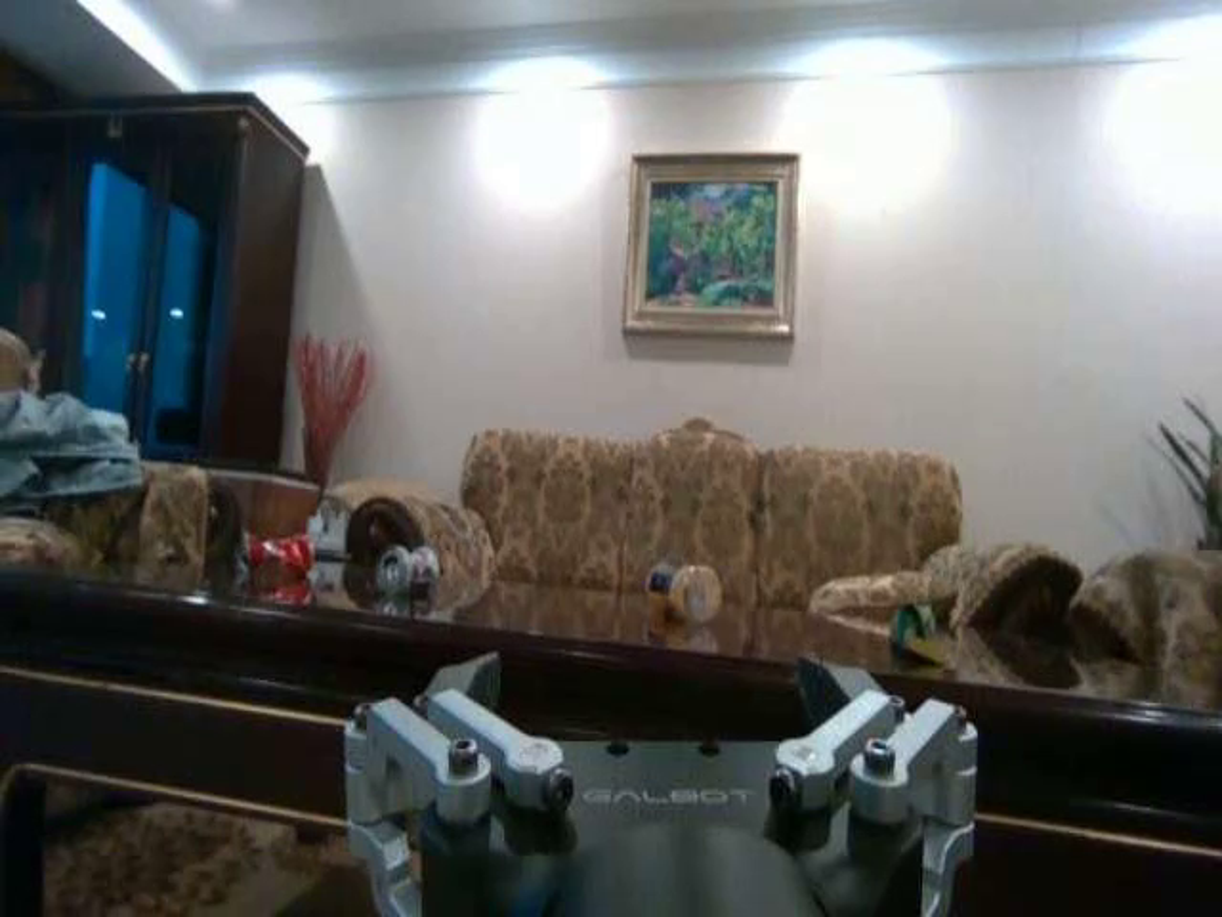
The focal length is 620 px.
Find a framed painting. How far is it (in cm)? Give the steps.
Pixel: (711, 247)
Edges: (629, 240), (797, 246)
Size in the image = √((797 − 629)² + (246 − 240)²) = 168 px
Physical size ≈ 75.9 cm
Depth = focal length × physical size ÷ size in the image = 620 × 75.9 ÷ 168 = 280.1 cm
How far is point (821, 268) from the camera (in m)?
2.722
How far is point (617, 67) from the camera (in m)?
2.976
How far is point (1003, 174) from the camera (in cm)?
261.4
